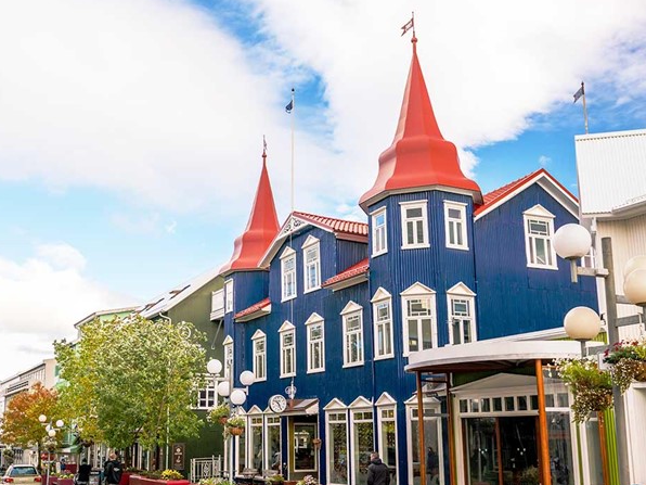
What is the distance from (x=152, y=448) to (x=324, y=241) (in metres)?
11.7

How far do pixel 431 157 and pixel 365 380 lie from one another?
760cm

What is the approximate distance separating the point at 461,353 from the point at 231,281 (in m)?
20.2

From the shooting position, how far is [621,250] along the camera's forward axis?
16796 millimetres

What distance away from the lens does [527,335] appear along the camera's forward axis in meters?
18.8

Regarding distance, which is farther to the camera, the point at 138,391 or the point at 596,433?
the point at 138,391

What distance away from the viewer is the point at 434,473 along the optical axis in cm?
2240

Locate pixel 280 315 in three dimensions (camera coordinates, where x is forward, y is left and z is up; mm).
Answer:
(31506, 1775, -3004)

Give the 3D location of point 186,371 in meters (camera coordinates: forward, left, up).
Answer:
(32.12, 5.78, -5.48)

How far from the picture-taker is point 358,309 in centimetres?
2643

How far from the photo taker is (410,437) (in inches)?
903

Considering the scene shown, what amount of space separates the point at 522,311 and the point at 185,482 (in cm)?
1230

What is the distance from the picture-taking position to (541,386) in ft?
52.1

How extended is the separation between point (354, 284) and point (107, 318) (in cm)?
3937

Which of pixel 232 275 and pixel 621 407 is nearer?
pixel 621 407

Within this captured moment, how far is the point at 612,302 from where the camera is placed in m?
9.21

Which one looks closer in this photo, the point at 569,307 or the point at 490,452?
the point at 490,452

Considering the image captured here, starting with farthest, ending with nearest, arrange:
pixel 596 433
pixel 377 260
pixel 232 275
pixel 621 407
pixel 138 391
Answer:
pixel 232 275, pixel 138 391, pixel 377 260, pixel 596 433, pixel 621 407

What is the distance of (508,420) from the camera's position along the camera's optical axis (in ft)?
59.8

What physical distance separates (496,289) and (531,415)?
25.2 ft

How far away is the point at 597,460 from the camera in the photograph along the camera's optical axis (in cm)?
1645

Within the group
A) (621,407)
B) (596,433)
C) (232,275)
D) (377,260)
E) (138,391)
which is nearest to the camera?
(621,407)

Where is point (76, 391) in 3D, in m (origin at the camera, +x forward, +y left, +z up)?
(40.12, 13.17, -7.93)
